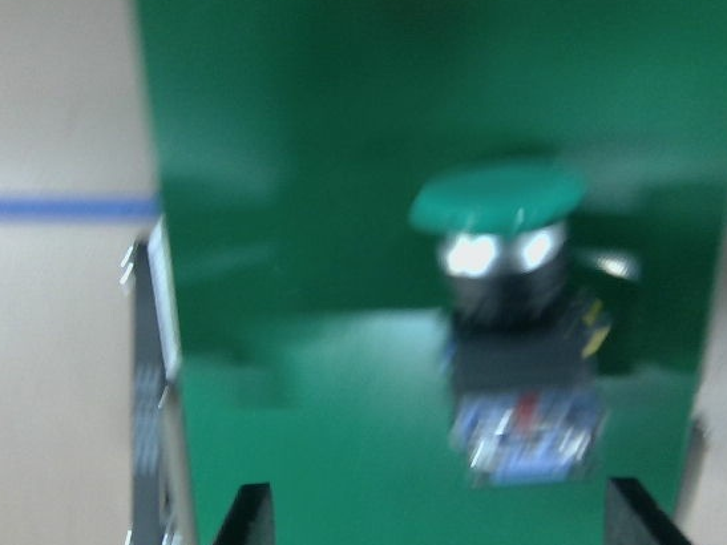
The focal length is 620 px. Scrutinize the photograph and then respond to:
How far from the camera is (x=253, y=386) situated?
7.15 inches

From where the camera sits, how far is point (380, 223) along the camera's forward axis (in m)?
0.162

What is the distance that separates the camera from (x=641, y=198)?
152 mm

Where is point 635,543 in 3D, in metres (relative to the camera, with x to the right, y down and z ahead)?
(0.057, 0.056, 0.125)

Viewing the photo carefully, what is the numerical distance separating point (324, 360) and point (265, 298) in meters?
0.025

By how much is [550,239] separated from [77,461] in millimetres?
247

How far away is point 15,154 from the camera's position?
24.6 centimetres

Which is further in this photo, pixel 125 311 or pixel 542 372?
pixel 125 311

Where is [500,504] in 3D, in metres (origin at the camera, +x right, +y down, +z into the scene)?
(0.042, 0.071, 0.185)

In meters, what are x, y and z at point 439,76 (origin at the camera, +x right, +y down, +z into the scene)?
(0.018, -0.047, 0.149)

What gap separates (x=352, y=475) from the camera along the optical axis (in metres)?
0.188

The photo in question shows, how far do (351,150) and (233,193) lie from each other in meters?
0.033

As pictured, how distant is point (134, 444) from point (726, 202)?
7.54 inches

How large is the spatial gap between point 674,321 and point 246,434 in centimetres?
12.6

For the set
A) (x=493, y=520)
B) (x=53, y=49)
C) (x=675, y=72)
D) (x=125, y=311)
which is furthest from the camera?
(x=125, y=311)

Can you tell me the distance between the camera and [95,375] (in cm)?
27.5

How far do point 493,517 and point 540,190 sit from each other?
0.103 metres

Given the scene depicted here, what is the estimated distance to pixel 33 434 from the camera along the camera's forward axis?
288 mm

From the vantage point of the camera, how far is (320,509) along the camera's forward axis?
0.634ft

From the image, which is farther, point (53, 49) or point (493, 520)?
point (53, 49)

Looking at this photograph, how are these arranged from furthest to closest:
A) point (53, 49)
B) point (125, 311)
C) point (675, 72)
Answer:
point (125, 311), point (53, 49), point (675, 72)

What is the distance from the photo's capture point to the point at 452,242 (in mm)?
154

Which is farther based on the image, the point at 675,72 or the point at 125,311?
the point at 125,311
